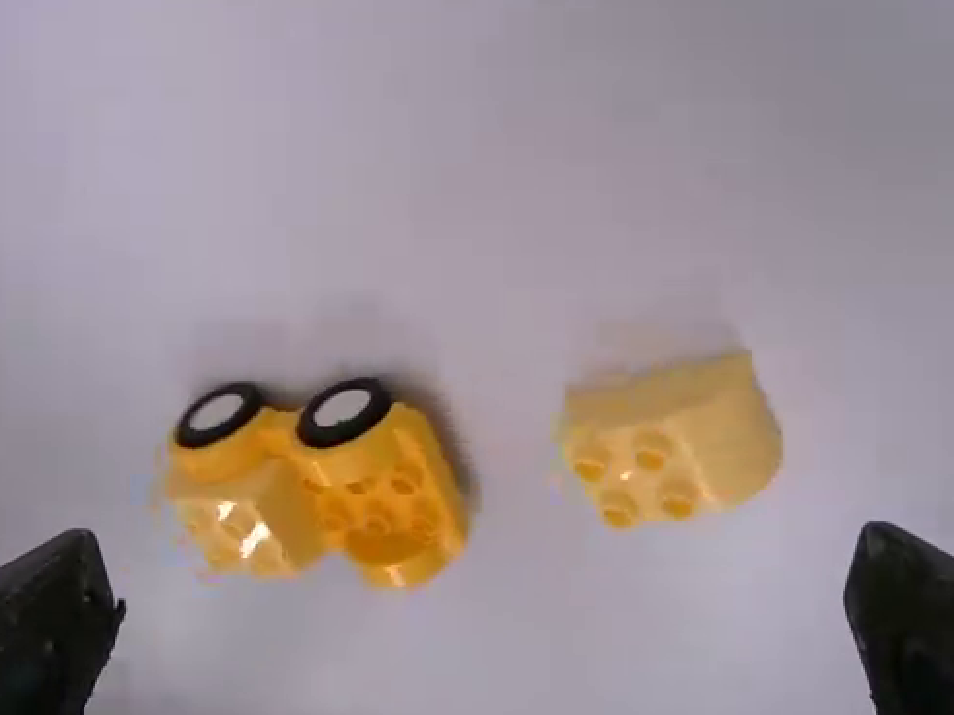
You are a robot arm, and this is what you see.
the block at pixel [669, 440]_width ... 5.2 centimetres
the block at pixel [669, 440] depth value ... 17.7 centimetres
